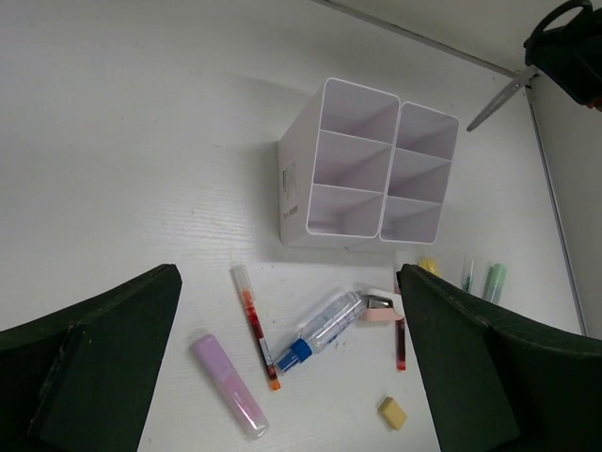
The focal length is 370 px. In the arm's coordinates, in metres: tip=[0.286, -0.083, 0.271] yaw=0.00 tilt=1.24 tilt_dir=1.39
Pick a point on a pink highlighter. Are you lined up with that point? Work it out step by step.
Pink highlighter: pixel (208, 348)
Spot straight below the gripper: (180, 316)
Offset right in the picture ≈ 0.027 m
Offset up in the picture ≈ -0.032 m
Picture right, in the arm's axes = (cos(yaw), sin(yaw)) = (cos(0.00), sin(0.00)) = (1.000, 0.000)
Picture up, in the arm's axes = (-sin(yaw), cos(yaw)) = (0.000, 1.000)
Move = offset right × picture right + offset up × picture up = 0.027 × (1.000, 0.000) + (-0.032) × (0.000, 1.000) = (0.027, -0.032) m
Target = tip + move = (0.286, -0.083) + (0.027, -0.032) = (0.313, -0.115) m
Distance to move = √(0.027² + (-0.032)²) = 0.042 m
Lined up (within 0.02 m)? 0.042 ≥ 0.02, so no
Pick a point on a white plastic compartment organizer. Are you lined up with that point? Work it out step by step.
White plastic compartment organizer: pixel (364, 160)
Spot straight below the gripper: (180, 316)
Offset right in the picture ≈ 0.185 m
Offset up in the picture ≈ 0.183 m
Picture right, in the arm's axes = (cos(yaw), sin(yaw)) = (cos(0.00), sin(0.00)) = (1.000, 0.000)
Picture up, in the arm's axes = (-sin(yaw), cos(yaw)) = (0.000, 1.000)
Move = offset right × picture right + offset up × picture up = 0.185 × (1.000, 0.000) + 0.183 × (0.000, 1.000) = (0.185, 0.183) m
Target = tip + move = (0.286, -0.083) + (0.185, 0.183) = (0.471, 0.100) m
Distance to move = √(0.185² + 0.183²) = 0.260 m
Lined up (within 0.02 m)? 0.260 ≥ 0.02, so no
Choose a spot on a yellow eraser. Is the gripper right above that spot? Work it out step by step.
Yellow eraser: pixel (389, 410)
Spot straight below the gripper: (180, 316)
Offset right in the picture ≈ 0.257 m
Offset up in the picture ≈ -0.107 m
Picture right, in the arm's axes = (cos(yaw), sin(yaw)) = (cos(0.00), sin(0.00)) = (1.000, 0.000)
Picture up, in the arm's axes = (-sin(yaw), cos(yaw)) = (0.000, 1.000)
Move = offset right × picture right + offset up × picture up = 0.257 × (1.000, 0.000) + (-0.107) × (0.000, 1.000) = (0.257, -0.107) m
Target = tip + move = (0.286, -0.083) + (0.257, -0.107) = (0.543, -0.190) m
Distance to move = √(0.257² + (-0.107)²) = 0.278 m
Lined up (within 0.02 m)? 0.278 ≥ 0.02, so no
